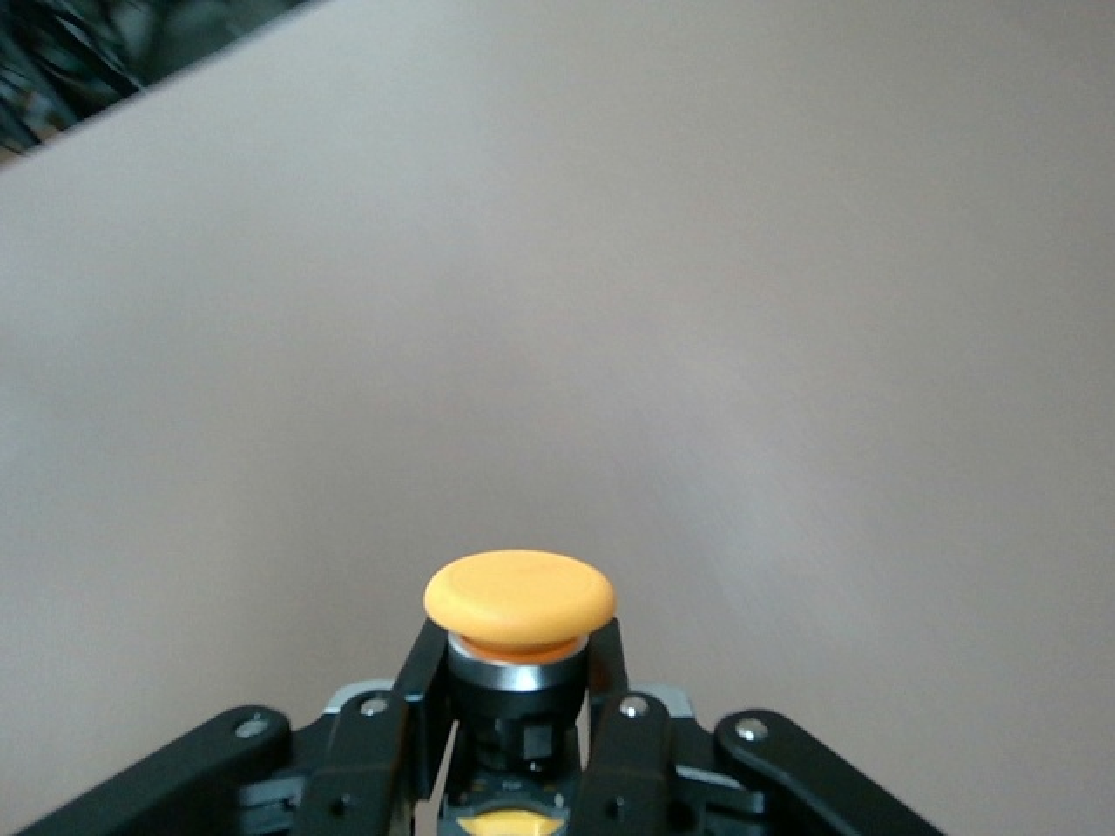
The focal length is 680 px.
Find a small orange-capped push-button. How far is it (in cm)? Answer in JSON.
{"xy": [520, 601], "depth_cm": 12.5}
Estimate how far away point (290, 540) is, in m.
0.356
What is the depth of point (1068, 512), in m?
0.246
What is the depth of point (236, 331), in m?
0.461
